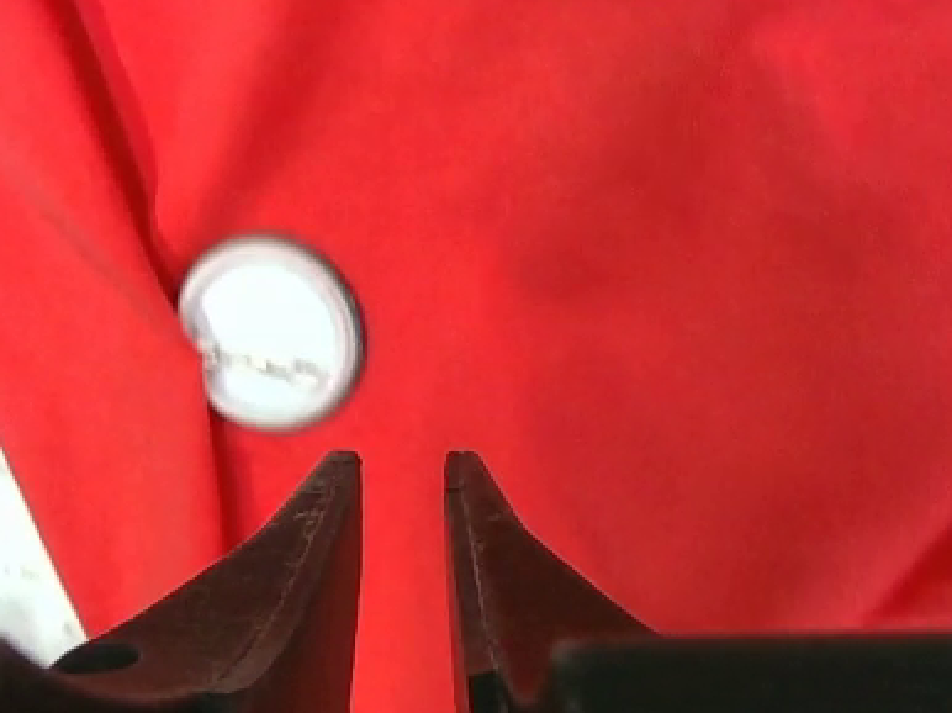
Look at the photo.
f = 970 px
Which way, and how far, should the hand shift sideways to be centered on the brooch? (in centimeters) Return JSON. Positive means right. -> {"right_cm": -2.9}
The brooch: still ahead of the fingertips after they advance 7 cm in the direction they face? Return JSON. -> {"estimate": false}
